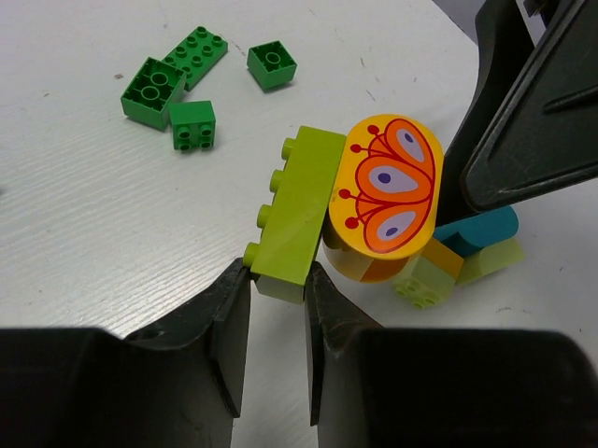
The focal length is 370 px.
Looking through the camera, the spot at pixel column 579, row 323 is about 0.316 metres away.
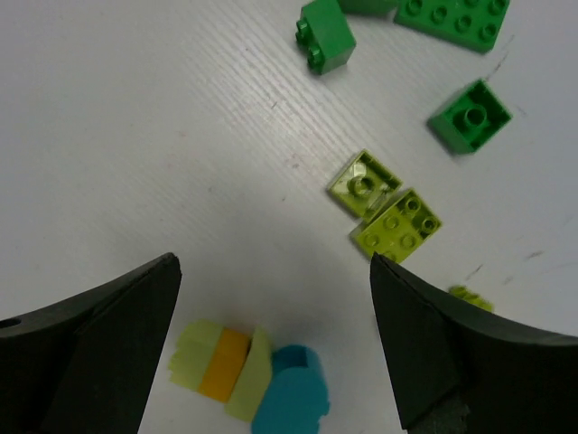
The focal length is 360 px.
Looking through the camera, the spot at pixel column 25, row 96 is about 0.224 metres away.
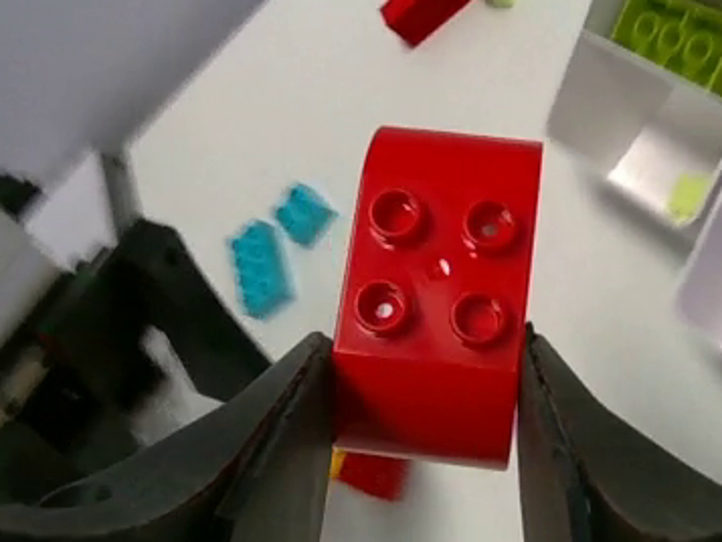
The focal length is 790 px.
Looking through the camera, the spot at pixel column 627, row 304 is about 0.393 metres away.
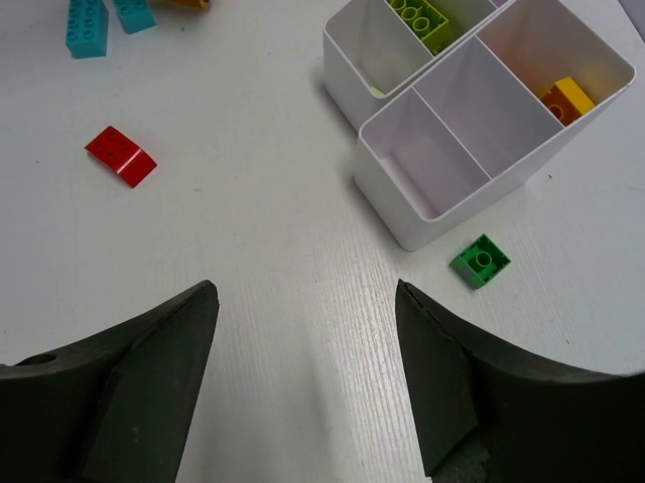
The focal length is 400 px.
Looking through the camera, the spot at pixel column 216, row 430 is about 0.296 metres away.
